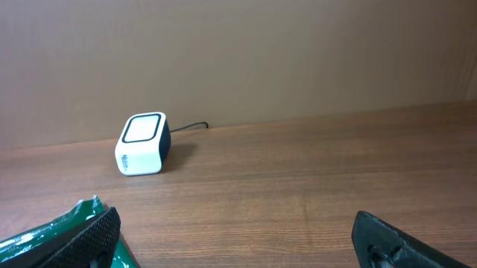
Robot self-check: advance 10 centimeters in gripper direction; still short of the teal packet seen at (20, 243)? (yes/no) Yes
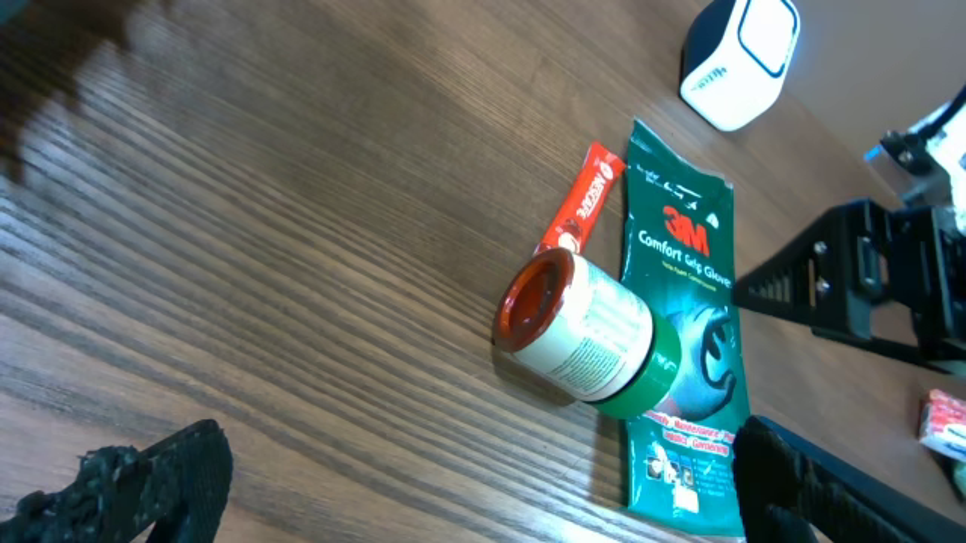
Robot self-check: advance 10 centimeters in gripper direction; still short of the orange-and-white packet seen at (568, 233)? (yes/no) Yes
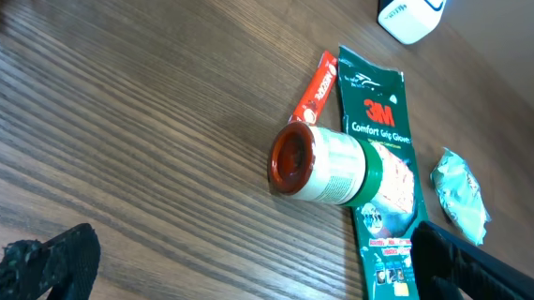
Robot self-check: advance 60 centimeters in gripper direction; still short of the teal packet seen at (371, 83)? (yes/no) No
